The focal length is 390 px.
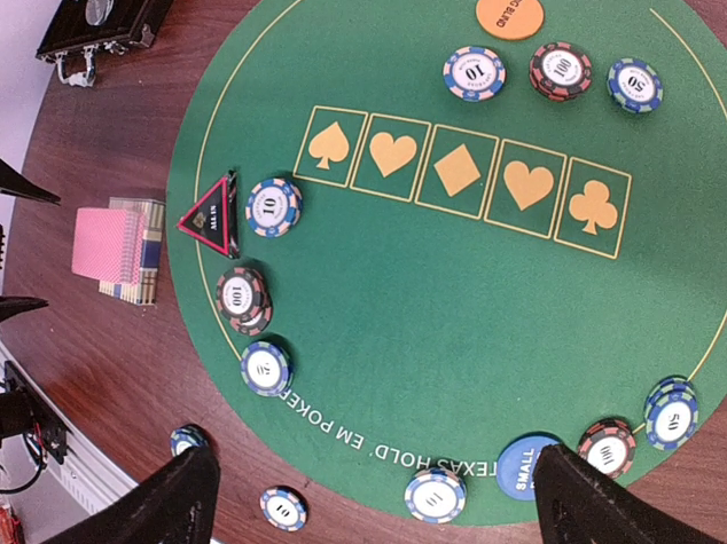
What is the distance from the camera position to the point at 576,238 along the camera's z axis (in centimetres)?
21.3

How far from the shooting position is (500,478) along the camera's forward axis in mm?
219

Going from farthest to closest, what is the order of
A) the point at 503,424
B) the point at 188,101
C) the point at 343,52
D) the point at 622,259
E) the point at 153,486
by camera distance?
the point at 188,101 > the point at 343,52 > the point at 503,424 > the point at 622,259 > the point at 153,486

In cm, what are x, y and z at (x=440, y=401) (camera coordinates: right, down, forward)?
(4.9, 8.3, 23.6)

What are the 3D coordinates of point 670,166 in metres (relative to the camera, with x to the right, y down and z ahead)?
(0.200, -0.068, 0.192)

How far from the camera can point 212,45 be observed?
0.304 metres

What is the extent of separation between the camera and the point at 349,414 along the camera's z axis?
0.254 metres

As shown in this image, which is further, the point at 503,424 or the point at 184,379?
the point at 184,379

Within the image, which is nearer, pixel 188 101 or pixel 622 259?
pixel 622 259

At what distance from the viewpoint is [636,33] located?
0.194 m

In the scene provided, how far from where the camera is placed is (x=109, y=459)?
342 mm

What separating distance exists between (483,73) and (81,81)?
0.467 m

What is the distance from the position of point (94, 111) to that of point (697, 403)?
0.637 metres

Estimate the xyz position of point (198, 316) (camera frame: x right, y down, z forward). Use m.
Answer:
(-0.133, 0.036, 0.294)

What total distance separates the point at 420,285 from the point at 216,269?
6.21 inches

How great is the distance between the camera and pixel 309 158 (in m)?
0.266

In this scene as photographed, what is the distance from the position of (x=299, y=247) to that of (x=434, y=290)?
0.315 feet

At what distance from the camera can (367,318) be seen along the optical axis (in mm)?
251

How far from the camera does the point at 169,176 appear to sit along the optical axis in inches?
12.15

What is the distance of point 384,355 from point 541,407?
0.107 metres

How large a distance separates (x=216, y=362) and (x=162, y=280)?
91 millimetres

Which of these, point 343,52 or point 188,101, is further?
point 188,101

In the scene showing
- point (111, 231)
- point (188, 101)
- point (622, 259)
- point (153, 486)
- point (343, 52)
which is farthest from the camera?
point (188, 101)
